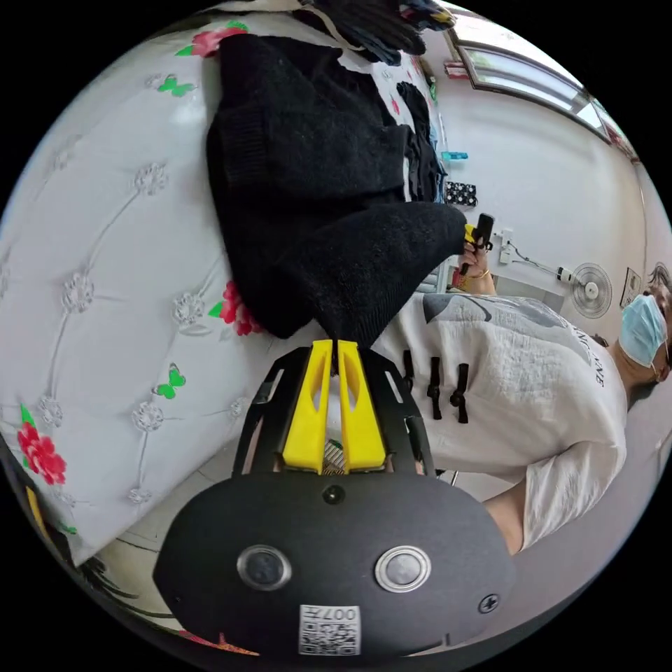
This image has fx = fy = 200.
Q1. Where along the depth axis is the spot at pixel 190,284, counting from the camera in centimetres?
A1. Roughly 16.5 cm from the viewpoint.

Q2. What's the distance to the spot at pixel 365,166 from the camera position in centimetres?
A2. The depth is 28.4 cm.

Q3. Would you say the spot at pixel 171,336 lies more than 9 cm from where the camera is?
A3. yes

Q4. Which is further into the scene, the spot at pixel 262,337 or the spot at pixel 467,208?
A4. Farther: the spot at pixel 467,208

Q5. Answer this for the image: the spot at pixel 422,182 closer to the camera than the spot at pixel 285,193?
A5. no

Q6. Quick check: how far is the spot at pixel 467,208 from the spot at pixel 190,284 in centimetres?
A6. Looks like 225.3 cm.

